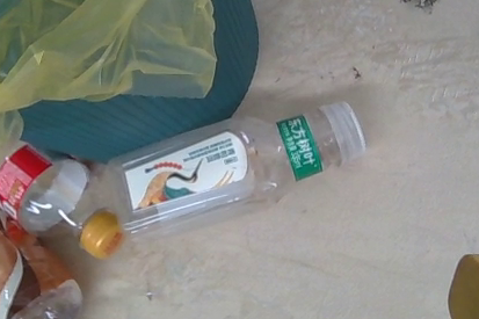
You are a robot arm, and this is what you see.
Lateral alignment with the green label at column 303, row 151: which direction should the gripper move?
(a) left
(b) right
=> (b) right
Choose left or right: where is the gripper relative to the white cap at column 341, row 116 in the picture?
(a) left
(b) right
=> (a) left
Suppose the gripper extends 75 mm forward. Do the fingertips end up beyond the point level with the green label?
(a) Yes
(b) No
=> (b) No
